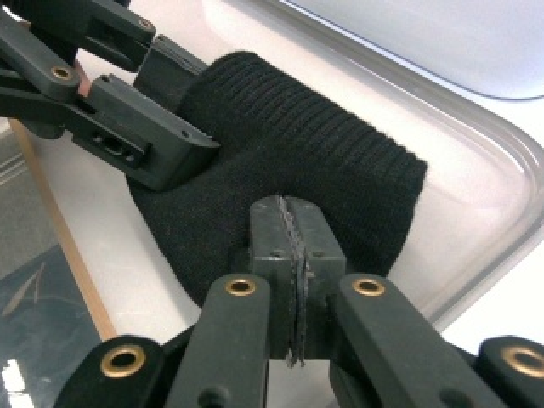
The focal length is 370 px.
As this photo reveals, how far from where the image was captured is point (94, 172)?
0.167 metres

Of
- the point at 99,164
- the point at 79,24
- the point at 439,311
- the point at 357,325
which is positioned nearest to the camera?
the point at 357,325

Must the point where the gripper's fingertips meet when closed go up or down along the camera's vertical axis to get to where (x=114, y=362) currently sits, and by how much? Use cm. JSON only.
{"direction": "down", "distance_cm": 1.6}

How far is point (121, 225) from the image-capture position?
14.8 cm

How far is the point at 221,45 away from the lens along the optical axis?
212 millimetres

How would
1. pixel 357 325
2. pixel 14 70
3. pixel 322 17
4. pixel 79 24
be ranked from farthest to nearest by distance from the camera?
1. pixel 322 17
2. pixel 79 24
3. pixel 14 70
4. pixel 357 325

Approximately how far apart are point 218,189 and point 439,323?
7.7 cm

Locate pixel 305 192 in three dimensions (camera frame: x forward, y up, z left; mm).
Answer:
(102, 3, -9)

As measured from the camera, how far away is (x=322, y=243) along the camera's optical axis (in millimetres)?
79

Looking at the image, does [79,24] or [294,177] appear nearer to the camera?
[294,177]

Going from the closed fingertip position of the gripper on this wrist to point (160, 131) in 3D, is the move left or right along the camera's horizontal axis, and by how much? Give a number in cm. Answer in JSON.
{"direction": "left", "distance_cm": 3.1}

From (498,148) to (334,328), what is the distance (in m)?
0.114

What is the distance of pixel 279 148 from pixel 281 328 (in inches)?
1.91

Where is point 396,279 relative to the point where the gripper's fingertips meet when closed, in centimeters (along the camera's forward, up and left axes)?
(0.2, -1.6, -3.6)

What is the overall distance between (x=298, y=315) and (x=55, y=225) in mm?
126

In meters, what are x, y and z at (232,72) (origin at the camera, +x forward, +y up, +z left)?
(0.117, 0.042, 0.013)

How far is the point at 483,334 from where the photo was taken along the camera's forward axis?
111 millimetres

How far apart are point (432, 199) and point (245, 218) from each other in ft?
0.244

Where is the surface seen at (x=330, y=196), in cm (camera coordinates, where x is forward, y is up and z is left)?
(10.1, 0.2, -1.6)

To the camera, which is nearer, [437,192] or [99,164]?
[437,192]

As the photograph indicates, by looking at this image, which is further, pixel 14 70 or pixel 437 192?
pixel 437 192

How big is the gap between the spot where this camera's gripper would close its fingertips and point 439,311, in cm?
5.5

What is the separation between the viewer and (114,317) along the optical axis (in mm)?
126

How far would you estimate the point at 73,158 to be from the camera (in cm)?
17.5

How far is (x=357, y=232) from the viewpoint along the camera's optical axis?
10.1cm

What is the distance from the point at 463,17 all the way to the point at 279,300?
0.135m

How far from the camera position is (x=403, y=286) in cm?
11.5
